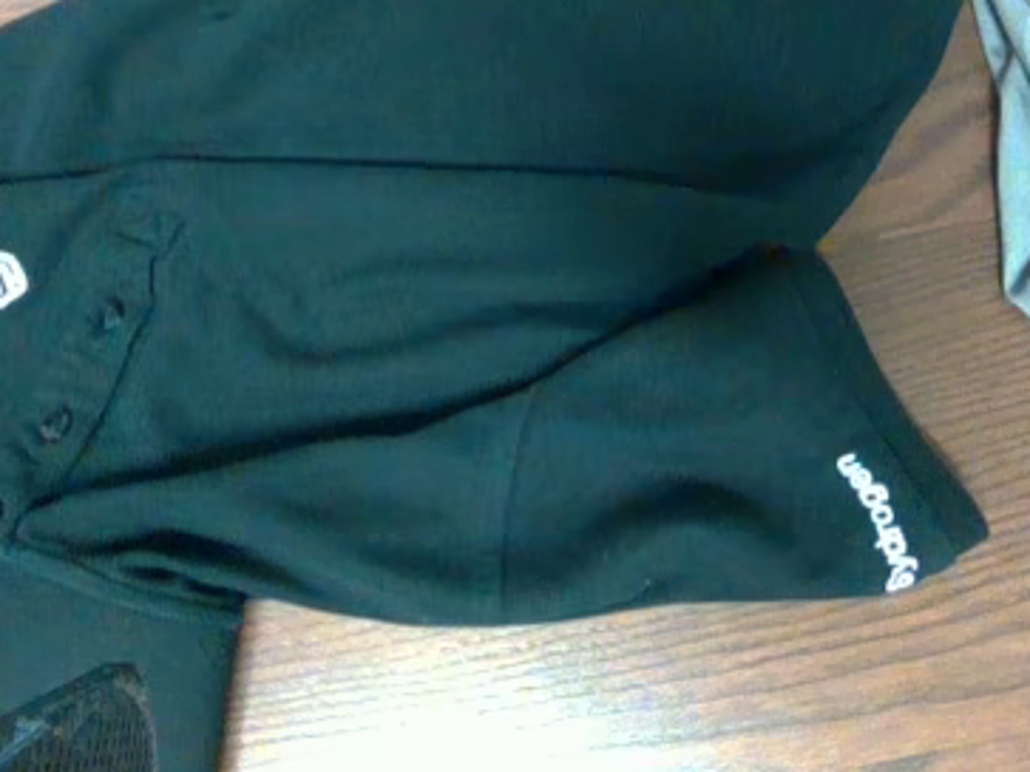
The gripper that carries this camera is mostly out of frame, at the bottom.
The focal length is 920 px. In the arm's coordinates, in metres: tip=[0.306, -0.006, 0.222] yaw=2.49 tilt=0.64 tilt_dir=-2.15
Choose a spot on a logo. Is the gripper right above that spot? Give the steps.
Logo: at (869, 489)
Spot straight below the gripper: (634, 641)
Gap right in the picture ≈ 0.079 m
Gap up in the picture ≈ 0.051 m
Picture right, in the arm's axes = (cos(yaw), sin(yaw)) = (cos(2.49), sin(2.49)) = (-0.795, 0.606)
Picture up, in the arm's axes = (-sin(yaw), cos(yaw)) = (-0.606, -0.795)
Move = gap right · picture right + gap up · picture up = 0.079 · (-0.795, 0.606) + 0.051 · (-0.606, -0.795) = (-0.094, 0.007) m
New position = tip + move = (0.306, -0.006) + (-0.094, 0.007) = (0.212, 0.001) m
Length of the move = √((-0.094)² + 0.007²) = 0.094 m
Lined up (within 0.02 m)? 0.094 ≥ 0.02, so no
